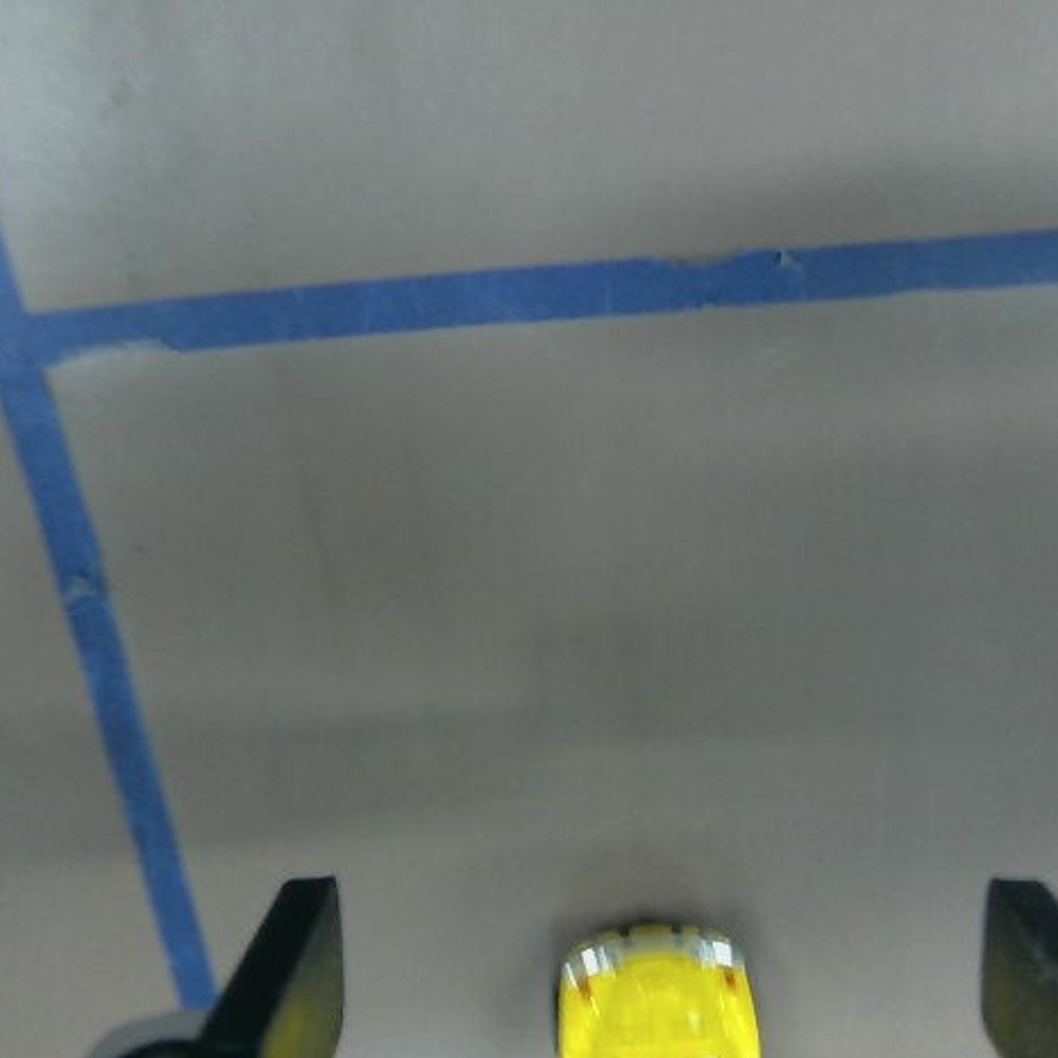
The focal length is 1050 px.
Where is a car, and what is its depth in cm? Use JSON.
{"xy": [652, 995], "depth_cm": 22.3}
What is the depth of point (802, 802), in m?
0.240
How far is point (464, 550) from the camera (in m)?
0.215
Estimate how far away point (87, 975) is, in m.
0.252
